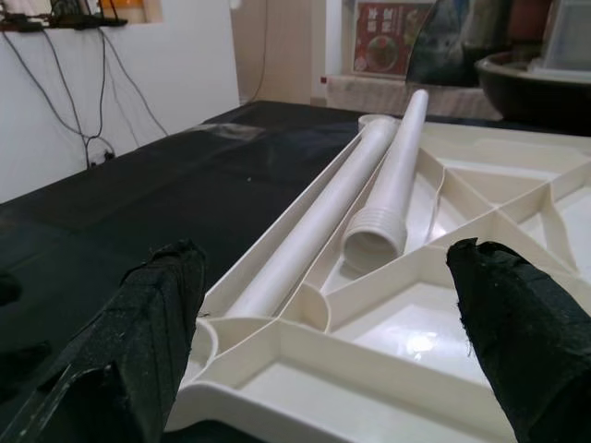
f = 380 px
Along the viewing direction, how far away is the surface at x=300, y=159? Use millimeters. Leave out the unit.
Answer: 539
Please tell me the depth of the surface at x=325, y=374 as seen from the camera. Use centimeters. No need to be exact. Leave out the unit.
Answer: 20
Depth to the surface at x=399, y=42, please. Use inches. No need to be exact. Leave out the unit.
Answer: 41
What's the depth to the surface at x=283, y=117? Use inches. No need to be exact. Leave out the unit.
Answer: 29
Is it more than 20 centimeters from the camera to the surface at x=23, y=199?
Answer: Yes
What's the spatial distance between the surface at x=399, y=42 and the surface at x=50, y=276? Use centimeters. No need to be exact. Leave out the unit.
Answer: 103
